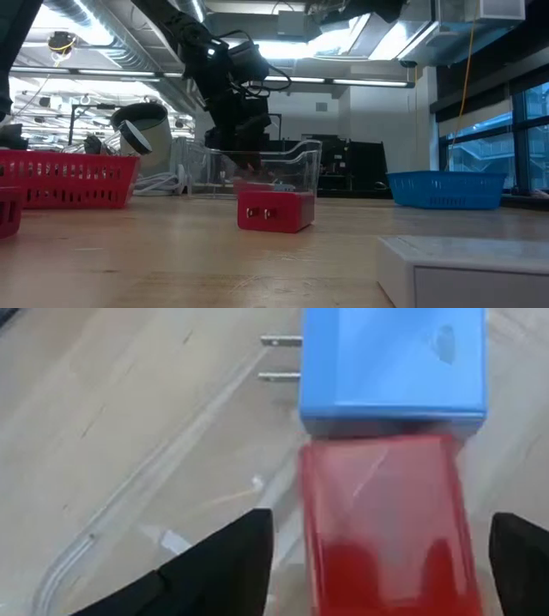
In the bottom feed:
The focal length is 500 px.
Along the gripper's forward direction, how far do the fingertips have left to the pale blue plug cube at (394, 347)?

5.6 centimetres

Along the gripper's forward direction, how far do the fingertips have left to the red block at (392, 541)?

2.2 centimetres

